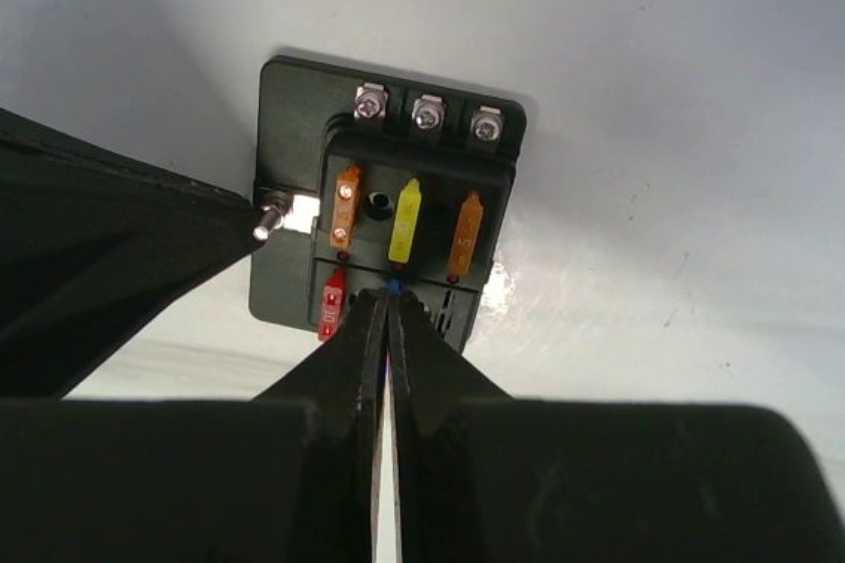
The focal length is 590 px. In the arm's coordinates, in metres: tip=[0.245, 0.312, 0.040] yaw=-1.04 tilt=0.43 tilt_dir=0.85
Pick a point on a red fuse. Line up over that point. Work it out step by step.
Red fuse: at (332, 295)
Spot straight below the gripper: (382, 283)
Error right in the image: about -0.013 m
Error up in the image: about -0.002 m
Image right, in the arm's axes = (cos(yaw), sin(yaw)) = (cos(-1.04), sin(-1.04)) = (0.506, -0.862)
Image up, in the arm's axes = (-sin(yaw), cos(yaw)) = (0.862, 0.506)
Move = error right * image right + error up * image up = -0.013 * (0.506, -0.862) + (-0.002) * (0.862, 0.506) = (-0.008, 0.010) m
Goal = tip + move = (0.245, 0.312) + (-0.008, 0.010) = (0.237, 0.322) m
Distance to move = sqrt((-0.008)^2 + 0.010^2) = 0.013 m
Lined up before moving (within 0.02 m)? 0.013 < 0.02, so yes
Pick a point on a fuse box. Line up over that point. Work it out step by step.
Fuse box: at (402, 164)
Spot straight below the gripper: (382, 283)
Error right in the image: about 0.005 m
Error up in the image: about 0.035 m
Image right, in the arm's axes = (cos(yaw), sin(yaw)) = (cos(-1.04), sin(-1.04)) = (0.506, -0.862)
Image up, in the arm's axes = (-sin(yaw), cos(yaw)) = (0.862, 0.506)
Move = error right * image right + error up * image up = 0.005 * (0.506, -0.862) + 0.035 * (0.862, 0.506) = (0.033, 0.013) m
Goal = tip + move = (0.245, 0.312) + (0.033, 0.013) = (0.278, 0.325) m
Distance to move = sqrt(0.033^2 + 0.013^2) = 0.035 m
Lined up before moving (within 0.02 m)? 0.035 >= 0.02, so no
